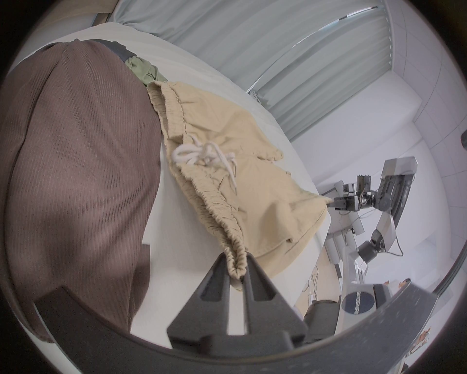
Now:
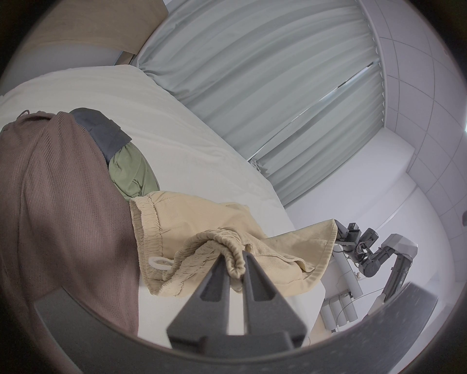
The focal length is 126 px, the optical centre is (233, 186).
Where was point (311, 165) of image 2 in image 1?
[314, 96]
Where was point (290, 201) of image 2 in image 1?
[293, 136]
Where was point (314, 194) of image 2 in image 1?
[318, 128]
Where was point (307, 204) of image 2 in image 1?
[311, 139]
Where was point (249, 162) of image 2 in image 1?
[249, 94]
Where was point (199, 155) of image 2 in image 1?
[198, 76]
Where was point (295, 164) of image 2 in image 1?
[297, 95]
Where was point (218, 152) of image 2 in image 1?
[215, 78]
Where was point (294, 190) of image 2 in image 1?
[297, 123]
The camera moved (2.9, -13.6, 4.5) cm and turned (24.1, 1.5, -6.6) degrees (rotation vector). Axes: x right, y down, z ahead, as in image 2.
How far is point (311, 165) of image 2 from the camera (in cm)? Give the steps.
Same point in image 1: (314, 96)
Lens distortion: too large to triangulate
Depth ≈ 165.5 cm
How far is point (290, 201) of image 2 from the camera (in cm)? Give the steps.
Same point in image 1: (293, 136)
Lens distortion: too large to triangulate
Depth ≈ 222.2 cm
